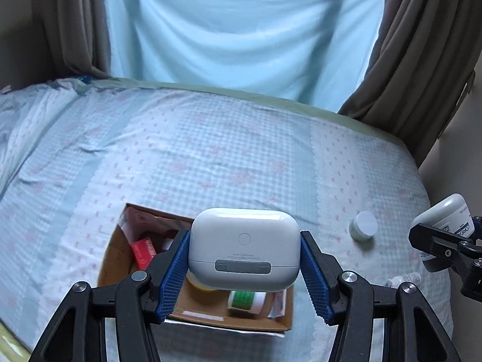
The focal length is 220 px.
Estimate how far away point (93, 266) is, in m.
0.344
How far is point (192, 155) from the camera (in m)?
0.560
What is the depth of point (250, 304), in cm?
30.6
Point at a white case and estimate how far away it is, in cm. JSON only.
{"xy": [243, 245], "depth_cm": 9.4}
